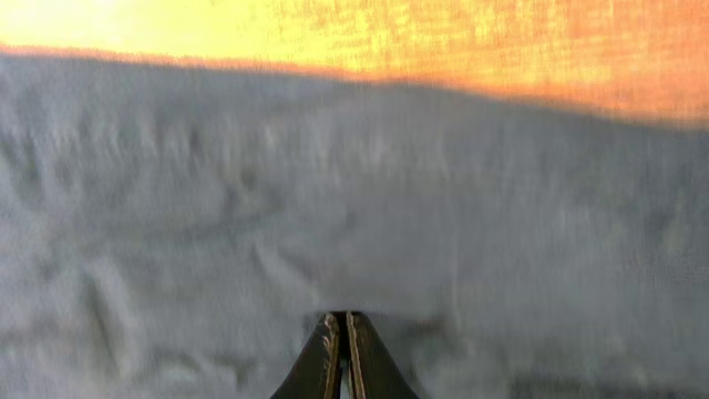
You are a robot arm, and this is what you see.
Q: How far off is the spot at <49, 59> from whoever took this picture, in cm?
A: 11.6 cm
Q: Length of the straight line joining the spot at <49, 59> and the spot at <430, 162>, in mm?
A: 126 mm
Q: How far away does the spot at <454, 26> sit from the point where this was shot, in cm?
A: 10.2 cm
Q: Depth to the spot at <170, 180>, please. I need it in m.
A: 0.113 m
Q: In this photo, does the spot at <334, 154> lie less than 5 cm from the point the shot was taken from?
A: no
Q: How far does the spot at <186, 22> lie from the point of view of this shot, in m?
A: 0.112 m
